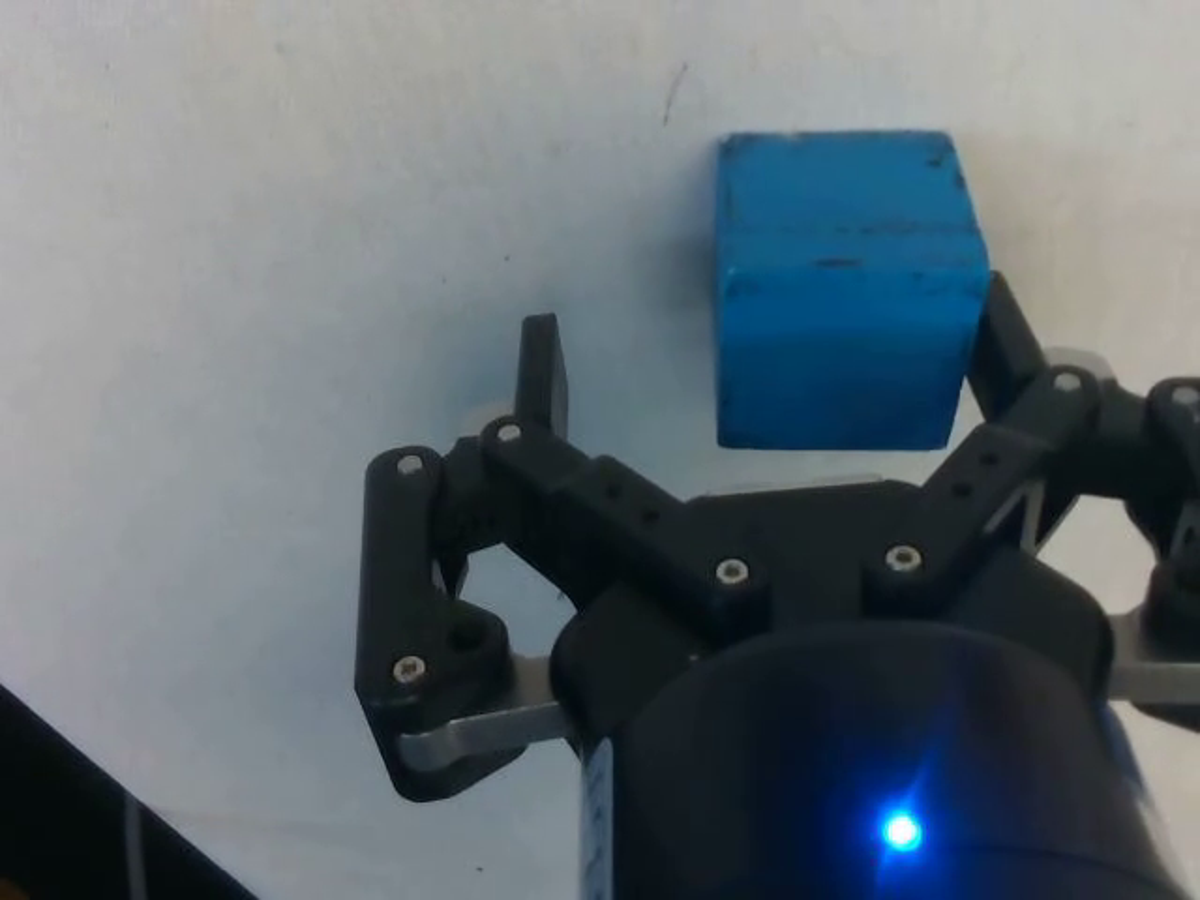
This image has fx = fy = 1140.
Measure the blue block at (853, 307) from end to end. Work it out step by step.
Real span ~ 6.7 cm
Opposite edges: (853, 134), (853, 447)
Span in the image = 447 - 134 = 313 px
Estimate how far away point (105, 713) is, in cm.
43.5
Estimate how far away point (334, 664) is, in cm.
40.7
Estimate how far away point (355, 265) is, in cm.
28.0
